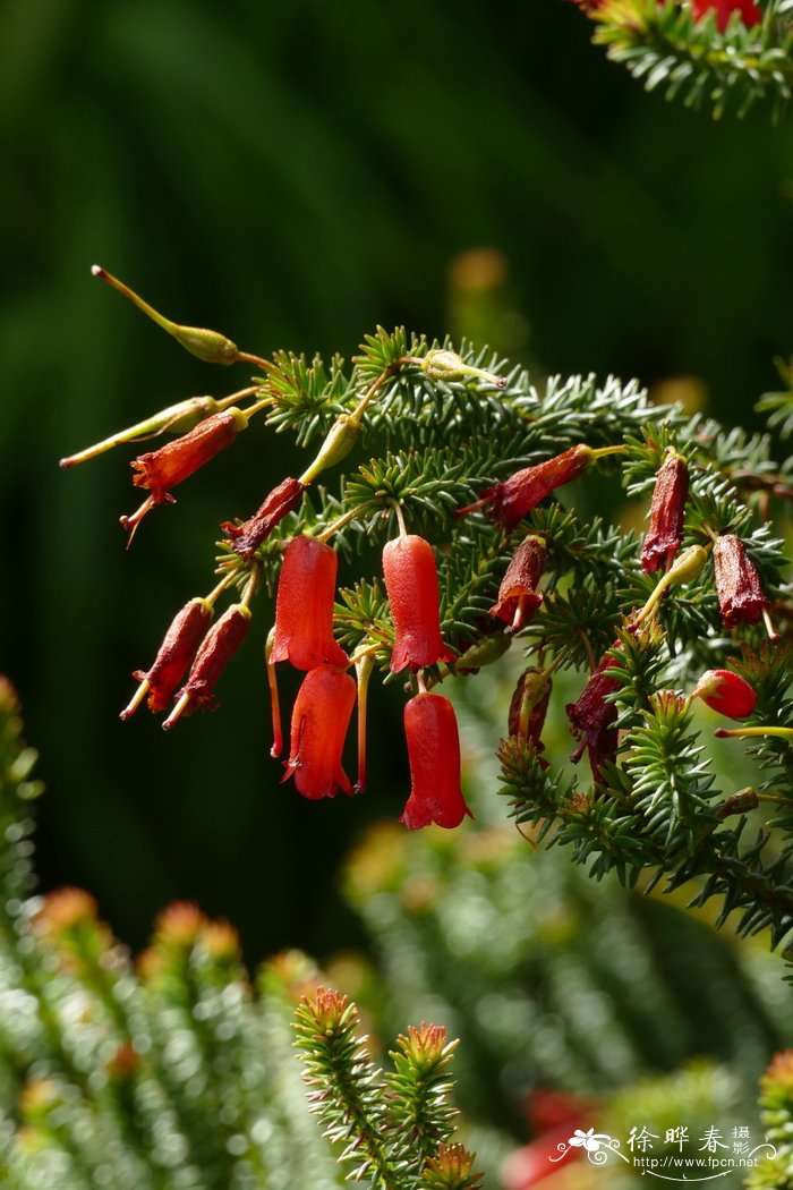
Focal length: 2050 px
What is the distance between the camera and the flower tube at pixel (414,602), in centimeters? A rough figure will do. 24 centimeters
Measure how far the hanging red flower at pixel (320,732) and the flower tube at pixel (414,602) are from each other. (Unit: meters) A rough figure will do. 0.02 meters
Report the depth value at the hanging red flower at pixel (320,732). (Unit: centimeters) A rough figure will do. 25 centimeters
